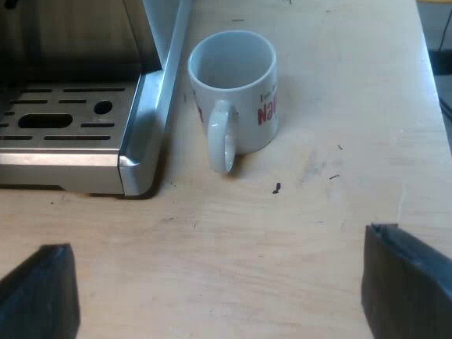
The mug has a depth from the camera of 42.4 cm.
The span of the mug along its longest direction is 12.1 cm.
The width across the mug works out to 7.7 cm.
